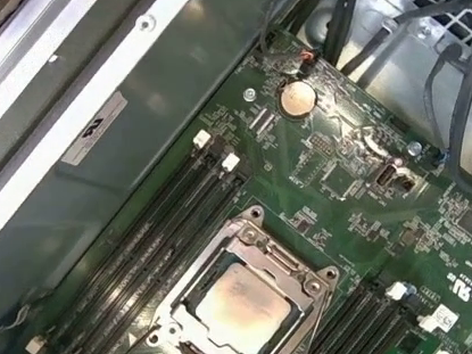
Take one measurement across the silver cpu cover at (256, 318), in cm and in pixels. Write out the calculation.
Physical size ≈ 7.8 cm
Opposite edges: (190, 264), (295, 350)
Size in pixels = √((295 − 190)² + (350 − 264)²) = 136 px
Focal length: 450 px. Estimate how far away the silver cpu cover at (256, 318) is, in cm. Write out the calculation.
Distance from the camera = focal length × physical size / size in pixels = 450 × 7.8 / 136 = 25.8 cm
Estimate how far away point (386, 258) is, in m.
0.260
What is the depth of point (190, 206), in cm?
26.2
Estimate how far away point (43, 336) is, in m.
0.251
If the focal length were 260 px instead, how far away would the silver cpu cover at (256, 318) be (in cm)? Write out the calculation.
Distance from the camera = focal length × physical size / size in pixels = 260 × 7.8 / 136 = 14.9 cm
